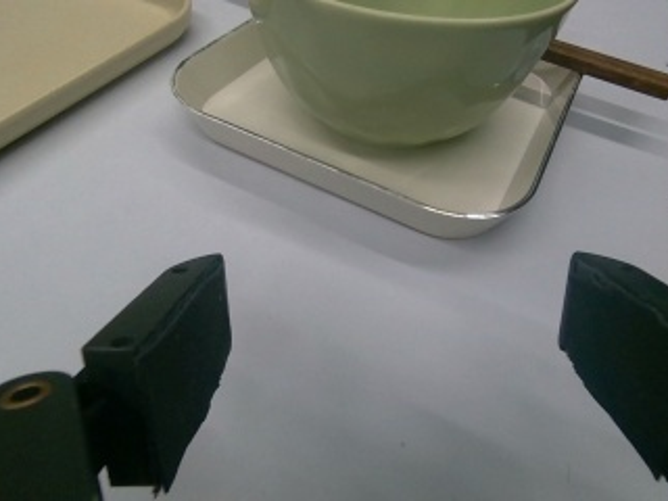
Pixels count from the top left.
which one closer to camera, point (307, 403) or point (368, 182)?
point (307, 403)
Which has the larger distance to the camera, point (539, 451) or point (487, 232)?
point (487, 232)
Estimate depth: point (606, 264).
approximately 8.3 cm
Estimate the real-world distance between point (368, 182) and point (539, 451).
approximately 9.6 cm
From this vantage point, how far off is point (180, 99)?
approximately 17.9 cm
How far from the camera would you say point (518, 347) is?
approximately 13.9 cm
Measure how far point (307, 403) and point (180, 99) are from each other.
approximately 12.6 cm
